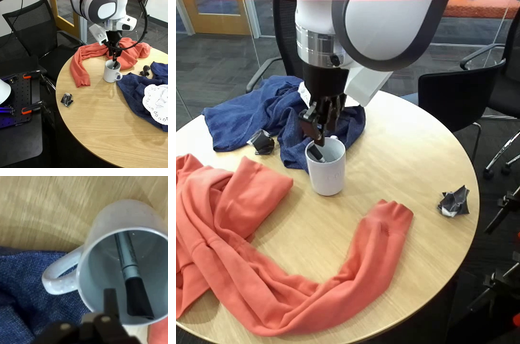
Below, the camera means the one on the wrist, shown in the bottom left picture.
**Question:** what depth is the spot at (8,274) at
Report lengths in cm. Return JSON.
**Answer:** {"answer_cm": 34.3}

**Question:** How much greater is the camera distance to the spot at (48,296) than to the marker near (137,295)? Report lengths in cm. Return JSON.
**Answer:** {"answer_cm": 10.0}

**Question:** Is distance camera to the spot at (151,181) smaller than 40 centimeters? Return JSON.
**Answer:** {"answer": true}

